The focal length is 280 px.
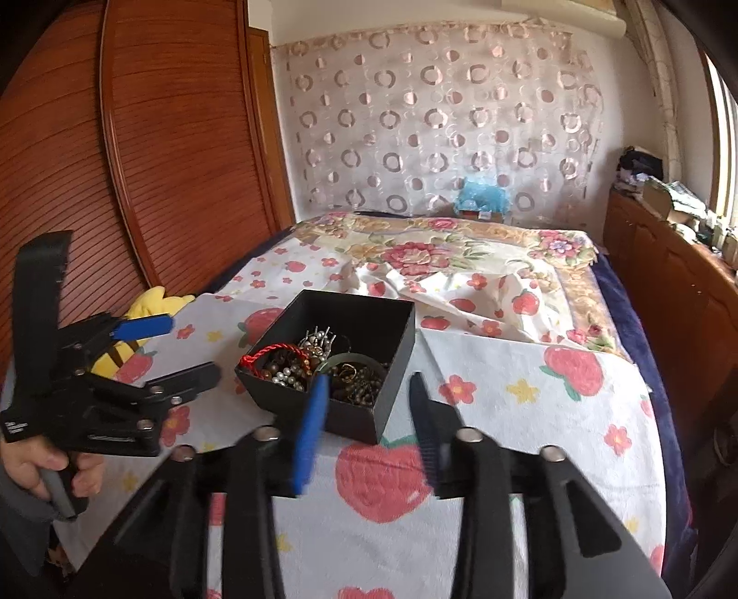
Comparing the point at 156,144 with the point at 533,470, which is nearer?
the point at 533,470

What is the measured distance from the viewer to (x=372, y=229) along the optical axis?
1305 mm

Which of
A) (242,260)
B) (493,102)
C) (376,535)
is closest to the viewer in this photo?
(376,535)

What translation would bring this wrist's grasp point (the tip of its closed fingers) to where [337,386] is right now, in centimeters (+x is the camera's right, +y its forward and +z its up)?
(-2.9, 12.8, -3.4)

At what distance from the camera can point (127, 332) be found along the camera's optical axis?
0.551 feet

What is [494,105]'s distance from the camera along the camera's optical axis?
1.340m

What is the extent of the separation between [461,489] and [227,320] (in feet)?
1.278

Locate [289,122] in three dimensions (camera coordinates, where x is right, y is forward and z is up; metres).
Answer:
(-0.611, 1.819, 1.475)

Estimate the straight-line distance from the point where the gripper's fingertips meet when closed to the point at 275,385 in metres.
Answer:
0.108

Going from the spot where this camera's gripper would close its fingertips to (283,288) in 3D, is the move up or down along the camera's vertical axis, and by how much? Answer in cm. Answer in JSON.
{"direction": "up", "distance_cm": 10.7}

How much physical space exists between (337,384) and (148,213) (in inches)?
35.00

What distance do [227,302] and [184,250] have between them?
0.650 meters

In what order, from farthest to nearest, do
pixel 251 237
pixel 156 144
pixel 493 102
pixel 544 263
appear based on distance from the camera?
pixel 493 102
pixel 251 237
pixel 544 263
pixel 156 144

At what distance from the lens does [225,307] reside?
40.6 centimetres

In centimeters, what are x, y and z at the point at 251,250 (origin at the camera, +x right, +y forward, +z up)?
(-52.0, 117.6, 26.8)

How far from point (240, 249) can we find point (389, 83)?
1.480 metres

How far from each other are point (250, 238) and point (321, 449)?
46.53 inches

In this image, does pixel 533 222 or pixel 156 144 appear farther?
pixel 533 222

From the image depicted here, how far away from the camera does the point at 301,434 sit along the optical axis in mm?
77

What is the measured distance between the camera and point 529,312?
1.942 ft

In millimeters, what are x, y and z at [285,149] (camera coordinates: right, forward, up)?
(-668, 1970, 1309)

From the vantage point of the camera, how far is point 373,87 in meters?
1.508

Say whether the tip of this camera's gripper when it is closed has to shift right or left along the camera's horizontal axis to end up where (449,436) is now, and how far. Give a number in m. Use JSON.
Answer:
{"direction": "right", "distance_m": 0.024}

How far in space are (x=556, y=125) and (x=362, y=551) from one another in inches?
83.28

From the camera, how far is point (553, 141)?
1.302 metres

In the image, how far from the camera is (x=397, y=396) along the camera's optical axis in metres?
0.250

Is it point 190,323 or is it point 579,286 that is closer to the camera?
point 190,323
